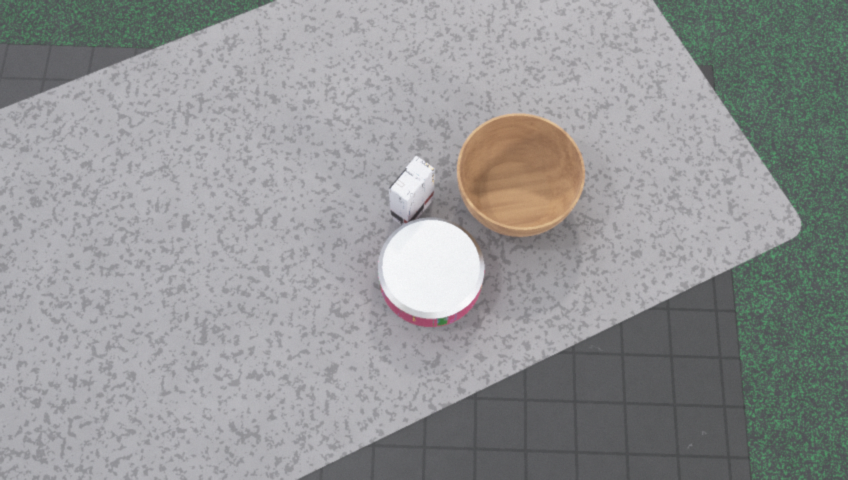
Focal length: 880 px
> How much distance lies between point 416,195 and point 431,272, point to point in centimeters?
6.2 centimeters
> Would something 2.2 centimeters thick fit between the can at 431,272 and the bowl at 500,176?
No
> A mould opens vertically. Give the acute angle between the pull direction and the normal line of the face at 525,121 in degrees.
85°
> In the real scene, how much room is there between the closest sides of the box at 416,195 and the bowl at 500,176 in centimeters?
1.8 centimeters
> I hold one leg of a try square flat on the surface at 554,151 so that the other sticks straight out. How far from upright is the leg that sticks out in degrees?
67°
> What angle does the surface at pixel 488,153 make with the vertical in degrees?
33°
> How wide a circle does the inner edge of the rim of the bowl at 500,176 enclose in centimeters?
9.9 centimeters
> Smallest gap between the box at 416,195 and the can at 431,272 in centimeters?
0.4 centimeters
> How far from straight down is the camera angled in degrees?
20°
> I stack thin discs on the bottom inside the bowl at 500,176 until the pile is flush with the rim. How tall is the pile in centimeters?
4.9 centimeters
